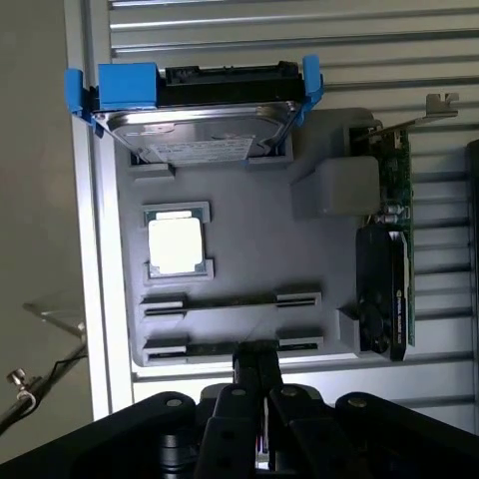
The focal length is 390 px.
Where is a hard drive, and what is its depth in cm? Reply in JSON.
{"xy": [189, 115], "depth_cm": 18.5}
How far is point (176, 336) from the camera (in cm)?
33.2
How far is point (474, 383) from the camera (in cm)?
33.8
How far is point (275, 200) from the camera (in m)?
0.328
